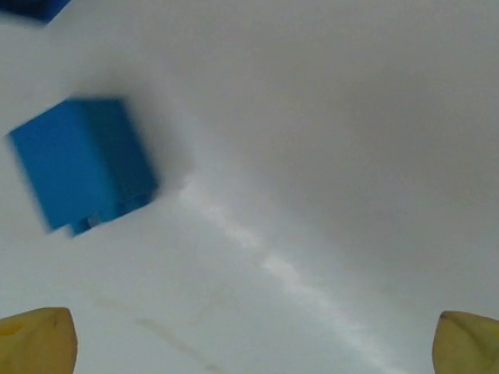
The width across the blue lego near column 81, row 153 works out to 42mm.
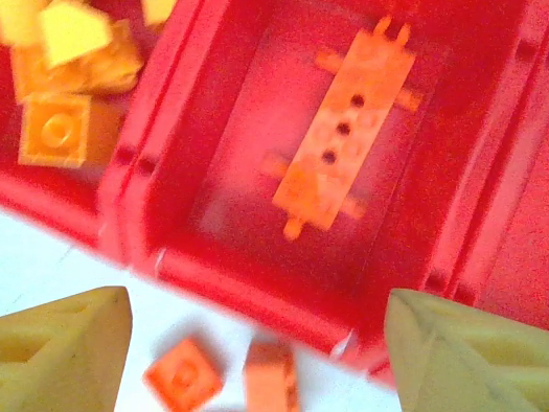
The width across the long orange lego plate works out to 31mm.
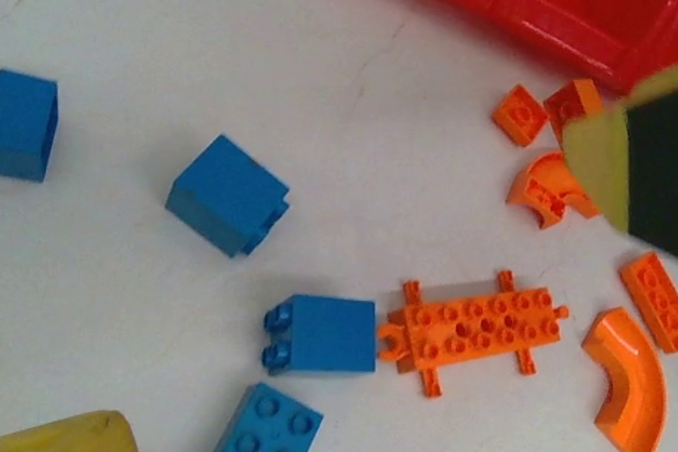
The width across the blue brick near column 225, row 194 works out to 42mm.
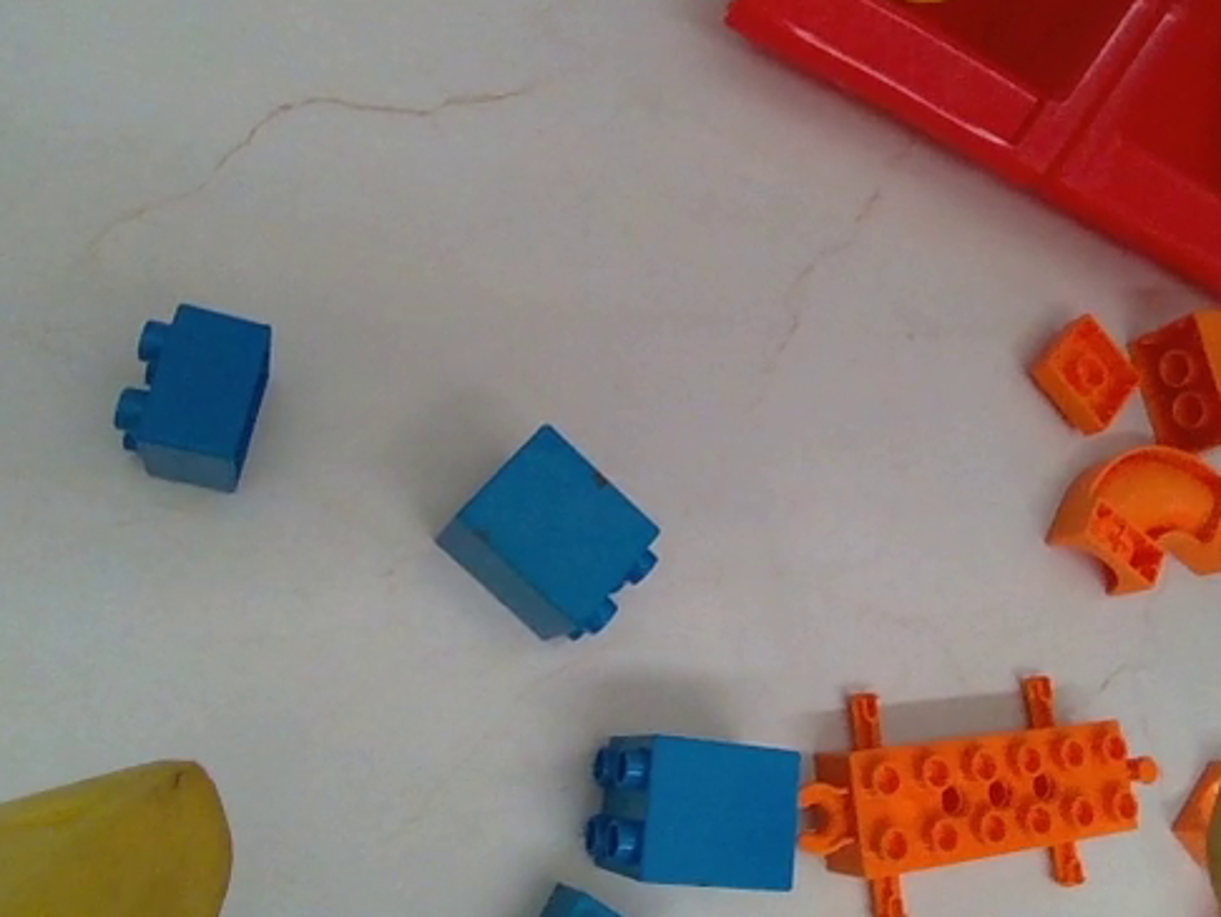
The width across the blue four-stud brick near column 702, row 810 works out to 31mm.
